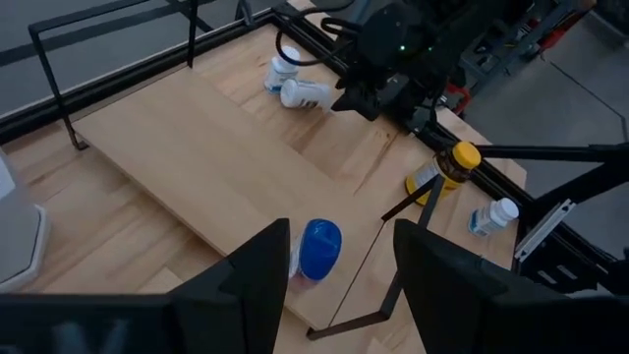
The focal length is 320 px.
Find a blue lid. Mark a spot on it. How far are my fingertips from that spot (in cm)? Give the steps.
Where the fingertips would meet: pixel (346, 235), depth ≈ 11.0 cm
Blue lid: pixel (321, 240), depth ≈ 33.3 cm
Forward = object depth - fingertip depth = 33.3 - 11.0 = 22.3 cm
Right of the fingertips ≈ -0.5 cm
Down from the fingertips ≈ 4.4 cm
Total distance = √(forward² + right² + down²) = √(22.3² + (-0.5)² + 4.4²) = 22.7 cm
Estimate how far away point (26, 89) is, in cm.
131.4
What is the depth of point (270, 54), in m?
0.676
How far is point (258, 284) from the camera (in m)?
0.066
